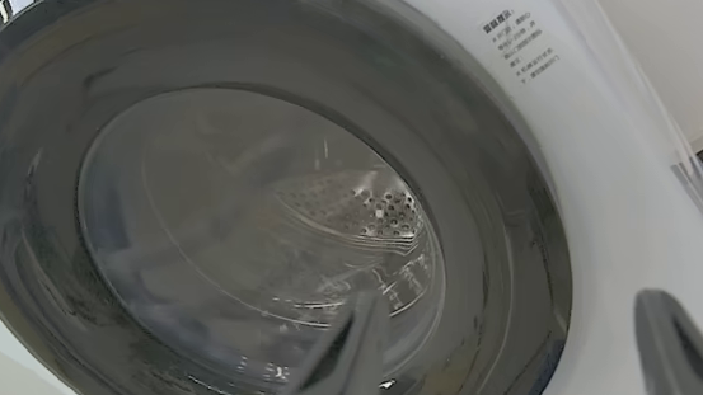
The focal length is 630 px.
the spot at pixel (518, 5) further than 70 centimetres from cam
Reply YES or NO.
NO.

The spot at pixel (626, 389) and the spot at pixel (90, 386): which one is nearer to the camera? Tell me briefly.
The spot at pixel (626, 389), I think.

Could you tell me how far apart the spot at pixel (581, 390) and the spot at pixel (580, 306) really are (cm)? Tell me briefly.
approx 10.0 centimetres

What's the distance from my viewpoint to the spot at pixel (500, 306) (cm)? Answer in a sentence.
I'd say 46.3 centimetres.

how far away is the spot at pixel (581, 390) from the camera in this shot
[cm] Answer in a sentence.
I'd estimate 52.9 centimetres.

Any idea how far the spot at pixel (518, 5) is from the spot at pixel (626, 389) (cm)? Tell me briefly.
approx 34.6 centimetres

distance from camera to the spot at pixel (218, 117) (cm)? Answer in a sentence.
That's 50.9 centimetres.

